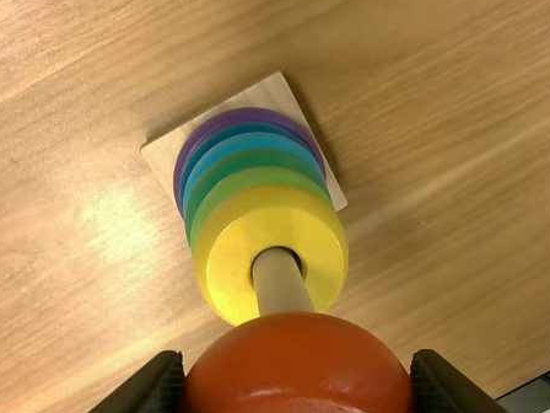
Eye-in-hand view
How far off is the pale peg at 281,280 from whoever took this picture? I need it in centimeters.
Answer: 12.7 cm
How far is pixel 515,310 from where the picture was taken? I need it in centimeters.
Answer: 33.5 cm
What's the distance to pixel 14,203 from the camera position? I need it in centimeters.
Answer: 26.8 cm
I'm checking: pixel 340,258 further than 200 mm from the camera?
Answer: No
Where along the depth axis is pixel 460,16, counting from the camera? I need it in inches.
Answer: 10.5 in
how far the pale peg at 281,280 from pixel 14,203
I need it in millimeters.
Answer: 204 mm
